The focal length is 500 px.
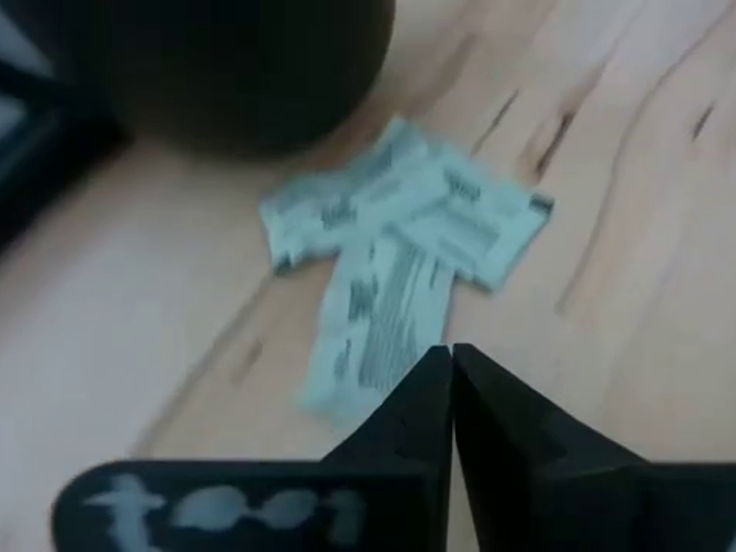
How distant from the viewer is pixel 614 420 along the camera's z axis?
0.11 meters

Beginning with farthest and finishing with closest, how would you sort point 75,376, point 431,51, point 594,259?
point 431,51, point 75,376, point 594,259

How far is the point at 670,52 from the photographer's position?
6.12 inches

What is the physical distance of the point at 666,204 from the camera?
0.13 m

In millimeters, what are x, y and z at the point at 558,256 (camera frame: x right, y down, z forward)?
(52, -5, 132)

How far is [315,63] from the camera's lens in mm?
131

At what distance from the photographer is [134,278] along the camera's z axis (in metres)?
0.16

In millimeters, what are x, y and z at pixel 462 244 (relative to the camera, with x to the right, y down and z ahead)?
(27, -9, 138)

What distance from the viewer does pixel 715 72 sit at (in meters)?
0.15

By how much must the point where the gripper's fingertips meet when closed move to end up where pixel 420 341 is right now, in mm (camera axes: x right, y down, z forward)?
(-5, -3, 21)

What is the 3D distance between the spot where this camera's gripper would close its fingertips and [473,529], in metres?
0.04

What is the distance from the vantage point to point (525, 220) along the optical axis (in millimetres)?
138

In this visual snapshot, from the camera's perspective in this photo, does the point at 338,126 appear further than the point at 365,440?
Yes

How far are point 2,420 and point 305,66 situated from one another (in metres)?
0.13

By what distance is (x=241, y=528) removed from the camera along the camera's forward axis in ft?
0.12

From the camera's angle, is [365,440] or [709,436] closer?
[365,440]

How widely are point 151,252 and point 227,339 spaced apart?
0.05 m

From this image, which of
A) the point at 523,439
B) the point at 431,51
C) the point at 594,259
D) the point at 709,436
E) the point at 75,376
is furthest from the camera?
the point at 431,51

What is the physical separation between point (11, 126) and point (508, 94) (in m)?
0.17

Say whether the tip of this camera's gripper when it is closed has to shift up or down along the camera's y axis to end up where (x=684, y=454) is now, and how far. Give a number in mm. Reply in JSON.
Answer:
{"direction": "down", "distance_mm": 20}

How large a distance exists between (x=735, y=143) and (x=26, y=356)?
0.728ft

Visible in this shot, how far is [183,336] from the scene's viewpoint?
0.15 meters

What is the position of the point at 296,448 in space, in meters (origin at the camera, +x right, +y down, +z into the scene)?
(-0.018, 0.043, 0.126)

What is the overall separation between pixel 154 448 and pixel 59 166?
0.363 feet

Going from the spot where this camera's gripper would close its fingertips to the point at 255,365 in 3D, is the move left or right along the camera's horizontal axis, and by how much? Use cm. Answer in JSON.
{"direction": "left", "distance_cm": 5.0}

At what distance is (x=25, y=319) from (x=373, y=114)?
0.432 feet

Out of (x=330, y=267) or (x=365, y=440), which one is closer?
(x=365, y=440)
